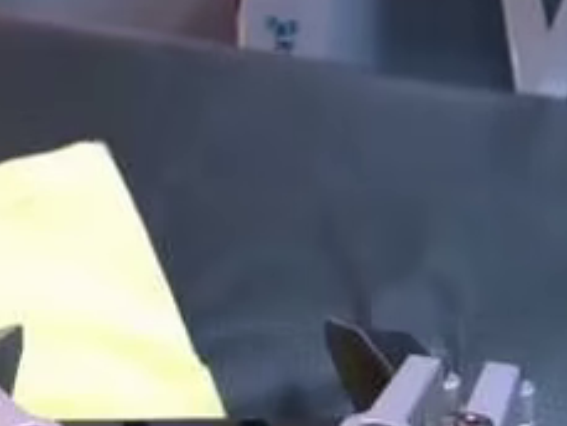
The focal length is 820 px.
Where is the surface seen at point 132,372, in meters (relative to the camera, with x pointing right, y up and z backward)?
(-0.045, -0.047, -0.242)

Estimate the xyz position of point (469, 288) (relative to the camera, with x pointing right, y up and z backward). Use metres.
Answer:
(0.058, -0.024, -0.280)

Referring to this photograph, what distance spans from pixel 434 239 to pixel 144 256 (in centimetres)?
9.8

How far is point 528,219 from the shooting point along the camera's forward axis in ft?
0.986

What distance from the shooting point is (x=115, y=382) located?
0.834 feet

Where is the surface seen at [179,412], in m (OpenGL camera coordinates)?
(-0.030, -0.057, -0.236)

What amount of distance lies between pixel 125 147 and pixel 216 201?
0.140ft

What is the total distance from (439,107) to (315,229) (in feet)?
0.266

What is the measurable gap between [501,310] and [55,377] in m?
0.142

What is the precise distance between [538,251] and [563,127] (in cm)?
6.4

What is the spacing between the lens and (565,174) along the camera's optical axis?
0.315 m

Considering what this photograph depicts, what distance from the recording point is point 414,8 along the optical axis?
5.450ft

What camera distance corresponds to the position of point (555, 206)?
1.001 ft

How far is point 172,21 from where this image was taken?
5.349 ft

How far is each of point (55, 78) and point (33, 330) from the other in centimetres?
11.3

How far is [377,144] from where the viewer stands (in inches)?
12.44

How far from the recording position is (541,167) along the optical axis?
1.039 feet

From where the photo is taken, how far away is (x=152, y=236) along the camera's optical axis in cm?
27.8
